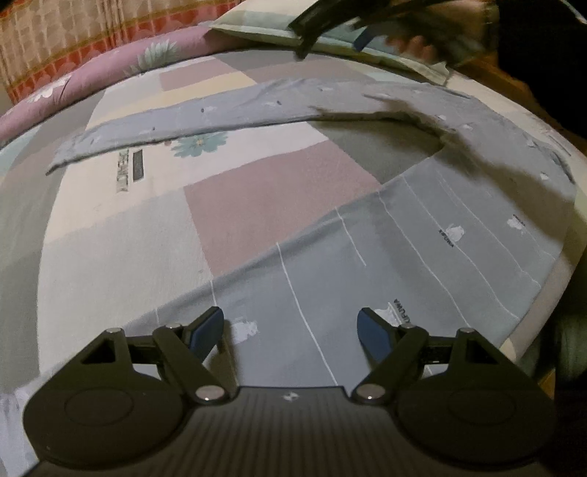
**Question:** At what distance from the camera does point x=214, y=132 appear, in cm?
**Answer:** 32.9 centimetres

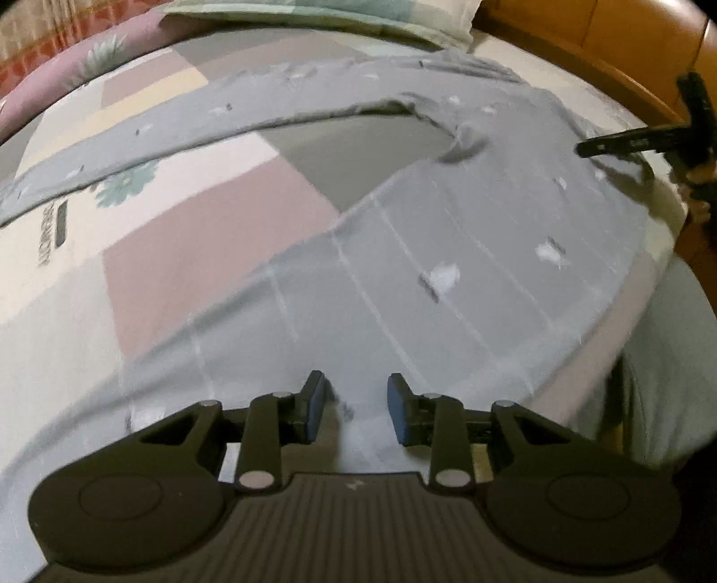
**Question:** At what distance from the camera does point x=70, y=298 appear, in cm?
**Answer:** 18.4 centimetres

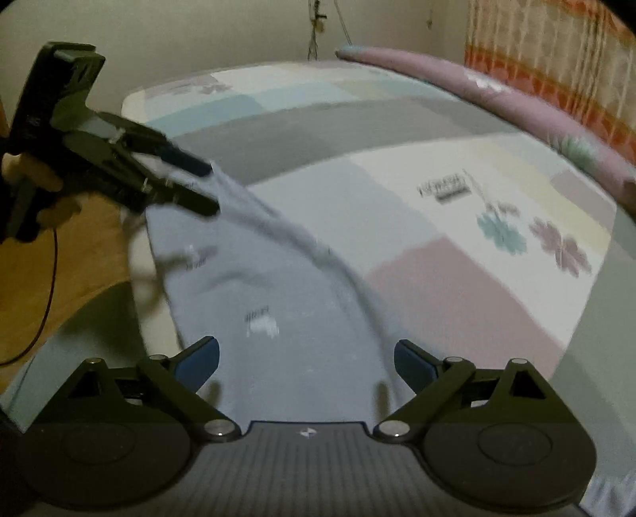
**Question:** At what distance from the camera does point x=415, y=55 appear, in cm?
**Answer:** 90.6 centimetres

